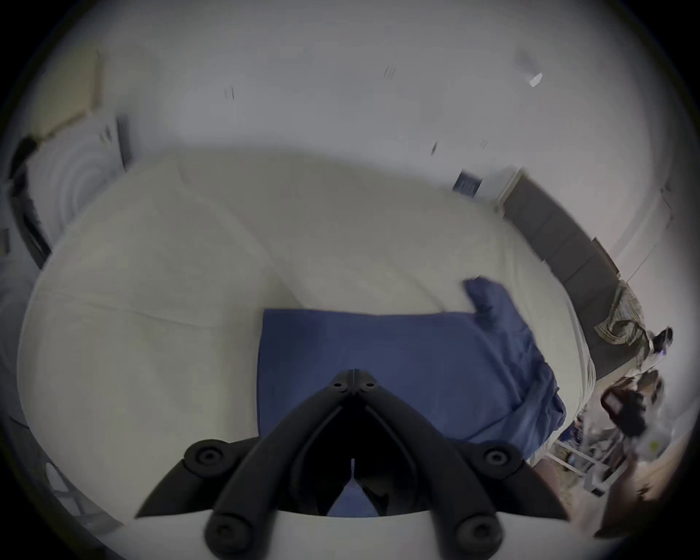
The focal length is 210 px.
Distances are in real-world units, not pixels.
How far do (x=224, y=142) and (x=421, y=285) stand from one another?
1011 mm

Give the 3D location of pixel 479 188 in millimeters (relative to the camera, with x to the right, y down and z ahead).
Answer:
(786, -566, 1034)

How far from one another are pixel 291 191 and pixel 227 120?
2.029ft

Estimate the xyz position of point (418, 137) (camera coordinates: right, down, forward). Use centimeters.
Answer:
(32.4, -68.5, 80.4)

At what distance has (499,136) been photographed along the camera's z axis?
0.764 metres

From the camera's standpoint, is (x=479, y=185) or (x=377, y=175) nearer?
(x=377, y=175)

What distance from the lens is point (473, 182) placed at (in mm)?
1002

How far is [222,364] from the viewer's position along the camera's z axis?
22.3cm

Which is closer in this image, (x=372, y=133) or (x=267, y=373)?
(x=267, y=373)

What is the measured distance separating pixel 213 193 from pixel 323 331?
444 millimetres

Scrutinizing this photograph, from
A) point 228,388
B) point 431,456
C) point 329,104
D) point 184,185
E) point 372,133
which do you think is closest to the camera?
point 431,456

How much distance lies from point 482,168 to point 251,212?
121.3cm

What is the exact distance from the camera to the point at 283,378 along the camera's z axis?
235 millimetres

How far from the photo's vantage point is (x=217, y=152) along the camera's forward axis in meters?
0.593

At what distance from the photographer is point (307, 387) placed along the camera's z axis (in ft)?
0.776

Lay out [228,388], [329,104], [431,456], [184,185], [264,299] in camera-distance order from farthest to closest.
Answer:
[329,104]
[184,185]
[264,299]
[228,388]
[431,456]

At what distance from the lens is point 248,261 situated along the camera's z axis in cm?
32.9

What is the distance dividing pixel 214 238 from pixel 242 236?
0.056m

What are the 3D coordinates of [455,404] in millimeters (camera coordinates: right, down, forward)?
(168, 198, 268)

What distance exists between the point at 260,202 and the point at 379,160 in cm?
69.9

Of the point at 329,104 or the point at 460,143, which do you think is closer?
the point at 329,104

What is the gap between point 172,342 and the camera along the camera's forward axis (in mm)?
211

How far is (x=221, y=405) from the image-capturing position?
0.193 metres
